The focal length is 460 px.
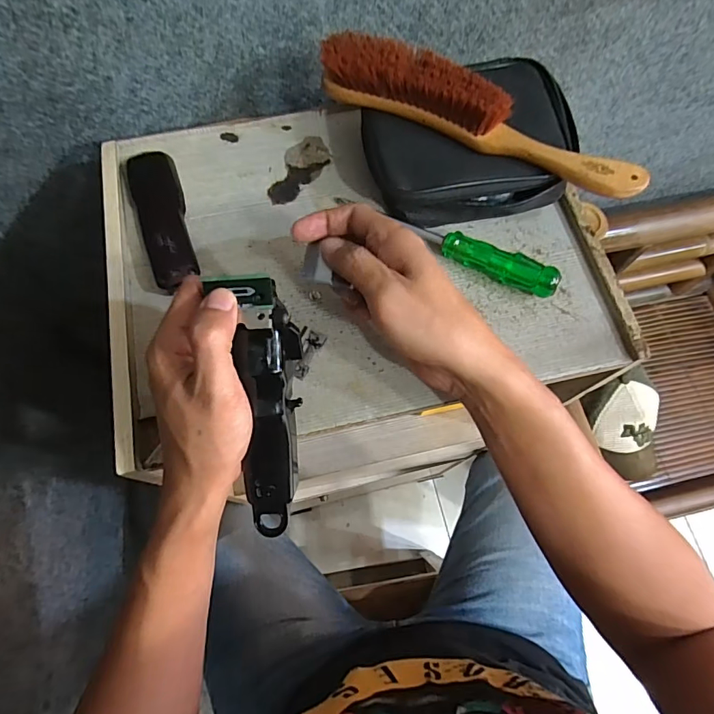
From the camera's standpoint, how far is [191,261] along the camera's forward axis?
37.5 centimetres

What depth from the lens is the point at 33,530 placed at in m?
0.555

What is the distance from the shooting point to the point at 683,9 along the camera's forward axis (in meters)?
0.477

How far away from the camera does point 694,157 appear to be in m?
0.707

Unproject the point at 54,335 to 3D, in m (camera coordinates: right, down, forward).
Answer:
(-0.434, -0.031, 0.666)

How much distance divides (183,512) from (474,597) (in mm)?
446

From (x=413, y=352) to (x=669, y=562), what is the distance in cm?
22.6

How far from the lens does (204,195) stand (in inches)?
16.03

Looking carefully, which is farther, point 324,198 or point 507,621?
point 507,621

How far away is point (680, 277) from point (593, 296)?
2.530ft

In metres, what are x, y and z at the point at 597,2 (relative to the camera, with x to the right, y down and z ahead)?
(0.233, -0.343, 0.448)

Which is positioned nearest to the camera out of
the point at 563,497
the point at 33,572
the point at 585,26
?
the point at 563,497

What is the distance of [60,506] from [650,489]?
0.996 m

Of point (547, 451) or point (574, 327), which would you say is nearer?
point (547, 451)

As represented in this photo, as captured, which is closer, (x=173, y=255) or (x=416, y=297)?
(x=416, y=297)

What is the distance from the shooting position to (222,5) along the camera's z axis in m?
0.374

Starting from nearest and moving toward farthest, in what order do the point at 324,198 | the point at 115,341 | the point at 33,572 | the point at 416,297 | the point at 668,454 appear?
the point at 416,297 < the point at 115,341 < the point at 324,198 < the point at 33,572 < the point at 668,454

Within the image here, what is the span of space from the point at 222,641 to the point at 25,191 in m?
0.547

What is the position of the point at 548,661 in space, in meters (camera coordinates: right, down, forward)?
(0.216, 0.345, 0.524)

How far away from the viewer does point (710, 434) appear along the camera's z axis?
937mm

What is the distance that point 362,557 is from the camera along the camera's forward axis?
113.8 cm

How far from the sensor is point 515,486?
327 mm

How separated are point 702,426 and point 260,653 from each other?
93.3 cm
